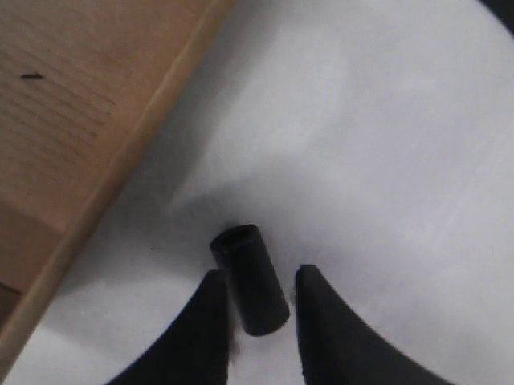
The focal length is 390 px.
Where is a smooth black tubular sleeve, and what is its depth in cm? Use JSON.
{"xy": [247, 273], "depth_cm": 10.9}
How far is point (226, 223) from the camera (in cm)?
11.3
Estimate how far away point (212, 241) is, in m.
0.11
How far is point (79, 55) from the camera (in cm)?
9.4
